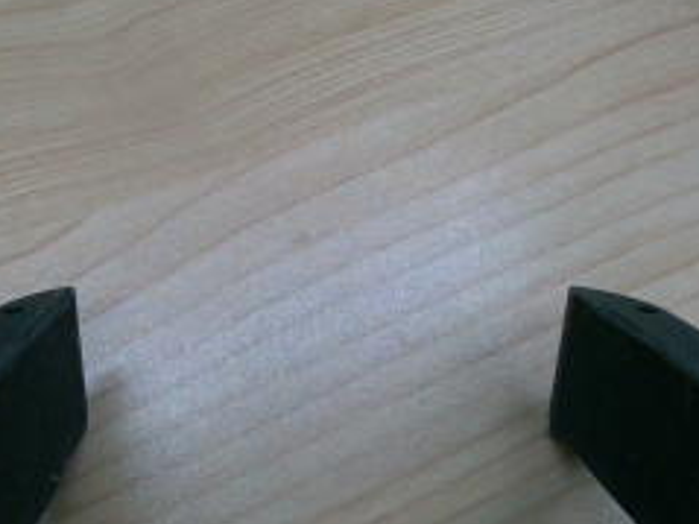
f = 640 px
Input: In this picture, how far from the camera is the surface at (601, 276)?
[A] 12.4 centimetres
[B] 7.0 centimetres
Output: [A] 12.4 centimetres
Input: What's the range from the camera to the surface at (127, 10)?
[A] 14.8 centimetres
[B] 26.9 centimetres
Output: [A] 14.8 centimetres
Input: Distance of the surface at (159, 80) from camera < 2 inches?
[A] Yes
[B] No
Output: [B] No
